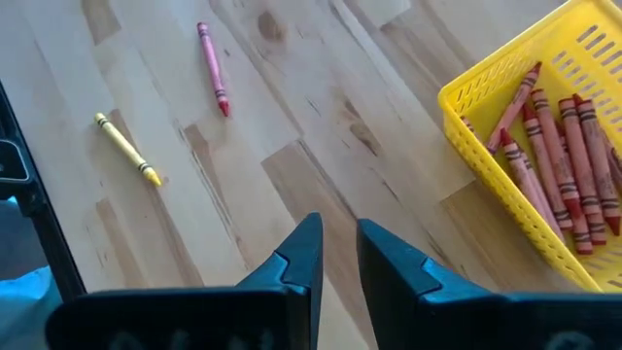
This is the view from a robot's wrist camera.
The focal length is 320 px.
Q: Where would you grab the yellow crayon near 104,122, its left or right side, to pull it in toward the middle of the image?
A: right
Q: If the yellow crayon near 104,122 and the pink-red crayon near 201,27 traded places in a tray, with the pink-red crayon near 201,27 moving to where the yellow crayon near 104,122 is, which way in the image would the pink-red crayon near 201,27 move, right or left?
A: left
